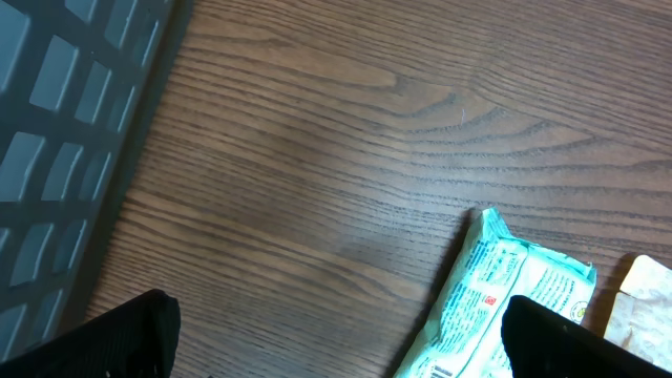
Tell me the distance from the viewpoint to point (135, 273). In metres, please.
approximately 0.215 metres
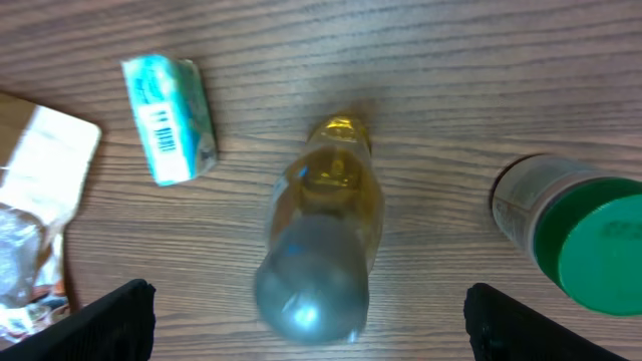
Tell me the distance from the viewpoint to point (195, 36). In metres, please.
approximately 0.224 metres
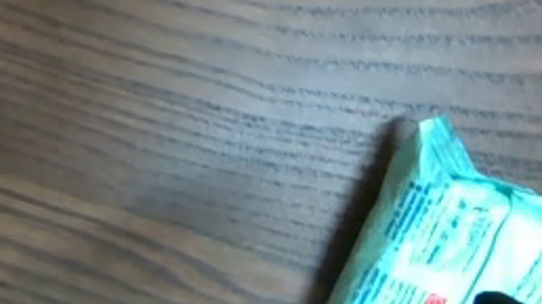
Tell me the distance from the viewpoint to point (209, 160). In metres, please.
approximately 0.216 metres
